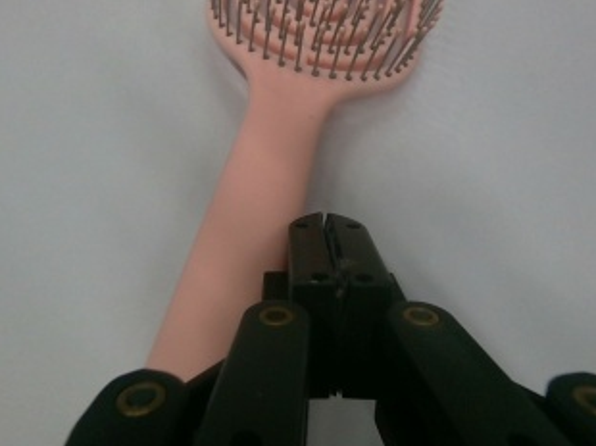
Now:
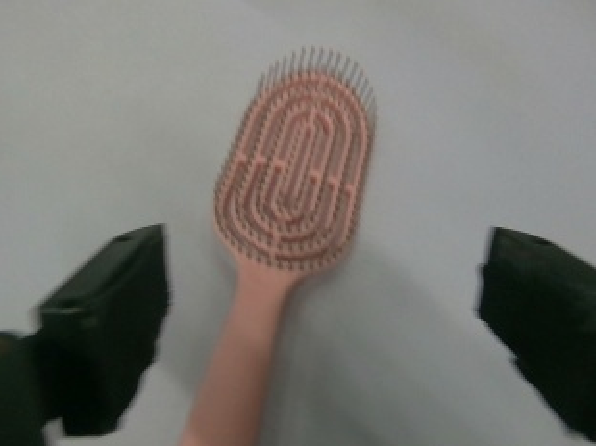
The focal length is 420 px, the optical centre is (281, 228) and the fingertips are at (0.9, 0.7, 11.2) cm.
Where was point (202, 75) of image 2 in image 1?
out of view
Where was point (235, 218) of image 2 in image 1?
[242, 10]
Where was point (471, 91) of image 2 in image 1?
out of view
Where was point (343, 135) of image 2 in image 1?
out of view
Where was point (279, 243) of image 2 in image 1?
[313, 43]
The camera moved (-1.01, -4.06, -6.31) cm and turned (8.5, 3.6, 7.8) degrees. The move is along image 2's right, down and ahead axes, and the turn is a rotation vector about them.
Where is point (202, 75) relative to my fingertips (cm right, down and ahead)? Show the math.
Same point in image 1: out of view, so can't triangulate
Estimated depth ≈ 24.9 cm
Right of the camera = (x - centre x) · depth / focal length = (202 - 281) · 24.9 / 420 = -4.7 cm
Down from the camera = (y - centre y) · depth / focal length = (75 - 228) · 24.9 / 420 = -9.1 cm
Offset = (right, down, depth) - fingertips = (-4.7, -9.1, 24.9) - (0.9, 0.7, 11.2) = (-5.6, -9.8, 13.7) cm
Between the fingers? no
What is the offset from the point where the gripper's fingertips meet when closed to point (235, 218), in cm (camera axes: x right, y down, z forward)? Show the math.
Same point in image 1: (242, 10)
Lens distortion: small
With the camera's turn undone = (242, 10) rotated by (-8.5, -3.6, -7.8) degrees = (195, 91)
Parallax in y = 91 - 218 = -127 px
Pixels from centre = 91 - 228 = -137 px
Depth = (focal length · move down - pixels from centre · move ahead) / parallax = (420 · (-4.06) - (-137) · (-6.31)) / (-127) = (-1705.2 - 864.47) / (-127) = -2569.67 / (-127) = 20.2 cm
Right of the camera = (x - centre x) · depth / focal length = (235 - 281) · 20.2 / 420 = -2.2 cm
Down from the camera = (y - centre y) · depth / focal length = (218 - 228) · 20.2 / 420 = -0.5 cm
Offset = (right, down, depth) - fingertips = (-2.2, -0.5, 20.2) - (0.9, 0.7, 11.2) = (-3.1, -1.2, 9.0) cm
Between the fingers? no
